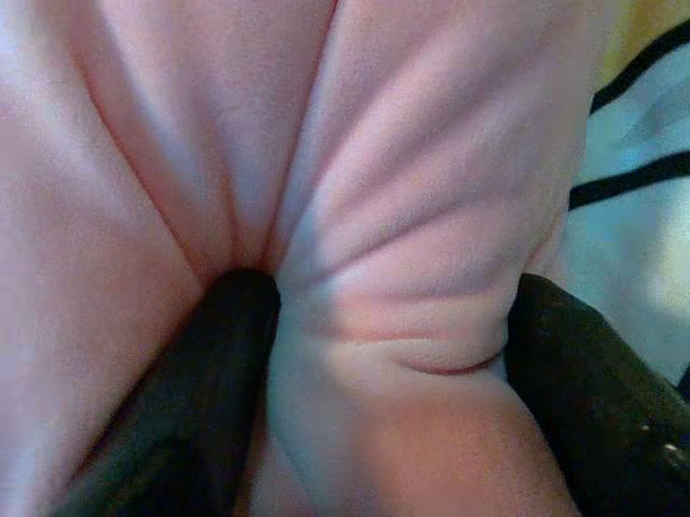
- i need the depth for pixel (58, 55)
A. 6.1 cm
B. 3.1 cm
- A
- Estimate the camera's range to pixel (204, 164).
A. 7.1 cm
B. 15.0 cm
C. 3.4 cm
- A
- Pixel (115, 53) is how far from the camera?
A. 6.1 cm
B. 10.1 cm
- A
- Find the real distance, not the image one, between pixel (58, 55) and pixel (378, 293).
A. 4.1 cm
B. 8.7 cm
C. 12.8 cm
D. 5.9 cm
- D
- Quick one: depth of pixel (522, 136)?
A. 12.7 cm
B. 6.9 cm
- B
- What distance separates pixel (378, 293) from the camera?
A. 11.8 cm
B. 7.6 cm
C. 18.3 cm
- B
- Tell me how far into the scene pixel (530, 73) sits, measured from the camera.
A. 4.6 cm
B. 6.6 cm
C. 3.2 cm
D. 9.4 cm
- B
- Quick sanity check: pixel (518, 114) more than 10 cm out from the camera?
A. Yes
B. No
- B
